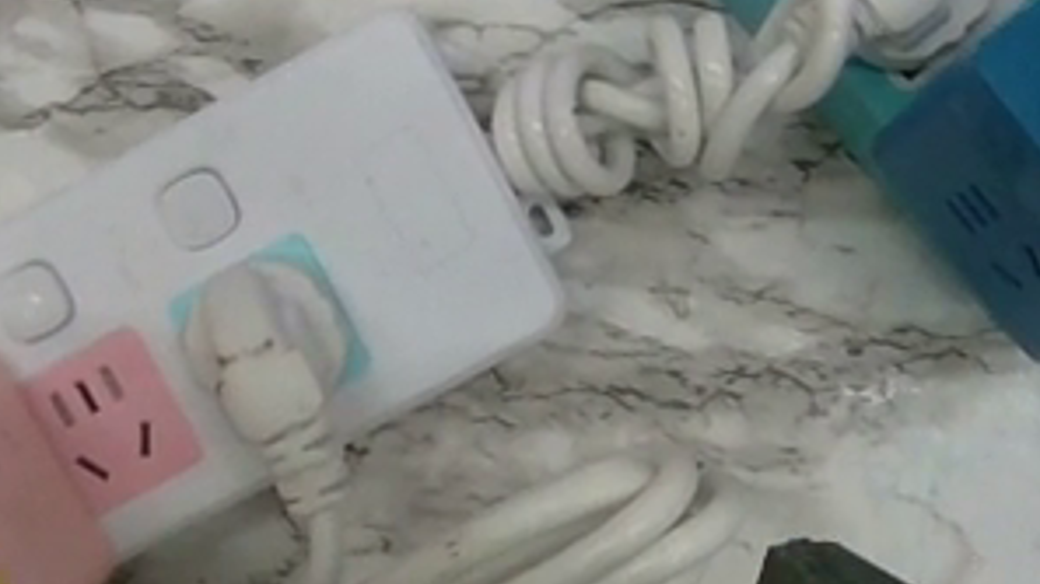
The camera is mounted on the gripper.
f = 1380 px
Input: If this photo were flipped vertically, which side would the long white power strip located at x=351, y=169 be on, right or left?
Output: left
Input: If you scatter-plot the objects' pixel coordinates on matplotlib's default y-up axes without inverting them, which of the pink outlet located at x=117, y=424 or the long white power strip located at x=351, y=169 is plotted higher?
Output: the pink outlet
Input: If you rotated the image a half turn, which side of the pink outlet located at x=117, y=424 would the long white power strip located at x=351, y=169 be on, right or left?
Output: left
